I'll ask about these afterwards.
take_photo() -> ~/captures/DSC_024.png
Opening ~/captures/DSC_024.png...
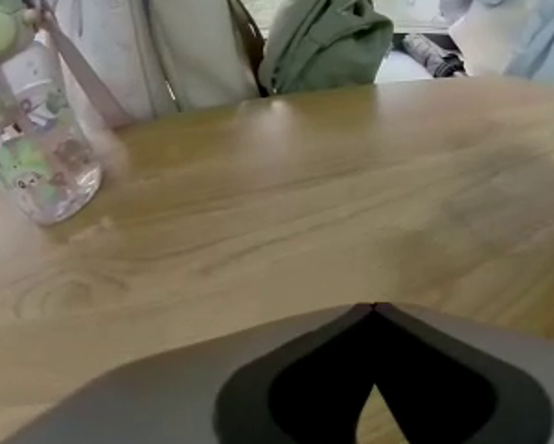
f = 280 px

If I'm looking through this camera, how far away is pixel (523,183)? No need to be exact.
18 cm.
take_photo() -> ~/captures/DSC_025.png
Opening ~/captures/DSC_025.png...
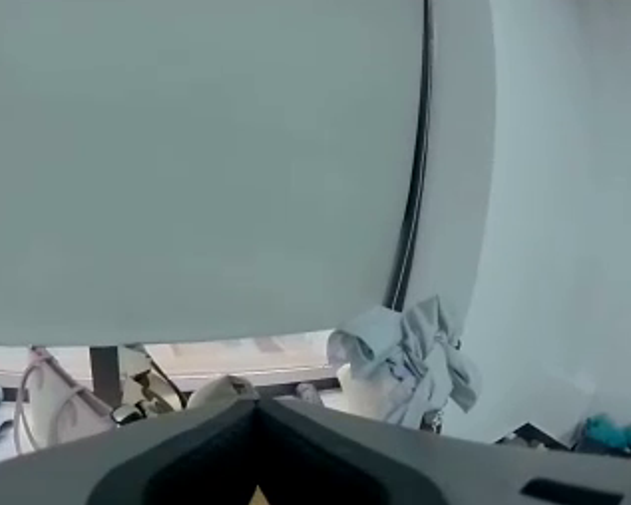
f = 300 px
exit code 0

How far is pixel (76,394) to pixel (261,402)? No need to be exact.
57 cm.
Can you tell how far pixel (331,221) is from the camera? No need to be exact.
88 cm.
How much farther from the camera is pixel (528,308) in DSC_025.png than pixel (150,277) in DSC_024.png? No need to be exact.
86 cm.
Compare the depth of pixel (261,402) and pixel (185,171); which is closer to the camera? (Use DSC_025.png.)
Pixel (261,402).
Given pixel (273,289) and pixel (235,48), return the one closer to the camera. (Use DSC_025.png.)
Pixel (235,48).
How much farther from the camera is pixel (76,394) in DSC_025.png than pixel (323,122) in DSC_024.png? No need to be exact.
14 cm.
